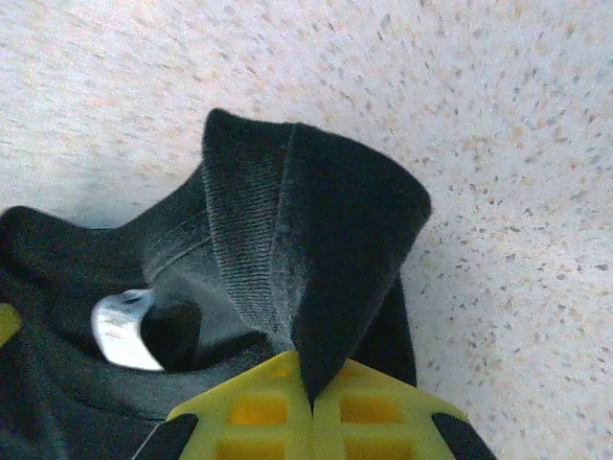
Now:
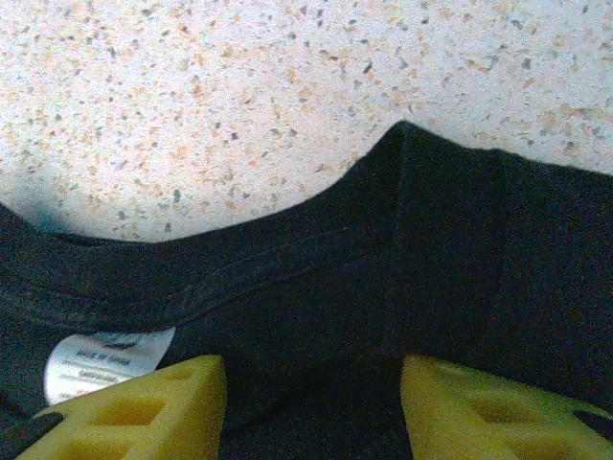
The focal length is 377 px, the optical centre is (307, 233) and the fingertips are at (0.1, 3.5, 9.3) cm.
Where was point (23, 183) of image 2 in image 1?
[112, 162]
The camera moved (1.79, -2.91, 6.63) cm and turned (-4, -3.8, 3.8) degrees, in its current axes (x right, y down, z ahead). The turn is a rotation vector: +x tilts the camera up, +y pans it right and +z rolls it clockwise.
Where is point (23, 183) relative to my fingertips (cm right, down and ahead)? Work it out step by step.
Match in image 1: (112, 162)
Lens distortion: small
Without the rotation = (112, 162) rotated by (4, 3.8, -3.8) degrees = (135, 149)
Parallax in x = 135 - 23 = 112 px
Pixels from centre = 135 - 307 = -172 px
Depth = (focal length · move right - pixels from centre · move ahead) / parallax = (377 · 1.79 - (-172) · 6.63) / 112 = (674.83 - (-1140.36)) / 112 = 1815.19 / 112 = 16.2 cm
Right of the camera ≈ -12.4 cm
Down from the camera ≈ -2.2 cm
Offset = (right, down, depth) - fingertips = (-12.4, -2.2, 16.2) - (0.1, 3.5, 9.3) = (-12.5, -5.7, 6.9) cm
Is that point where the fingertips would close? no
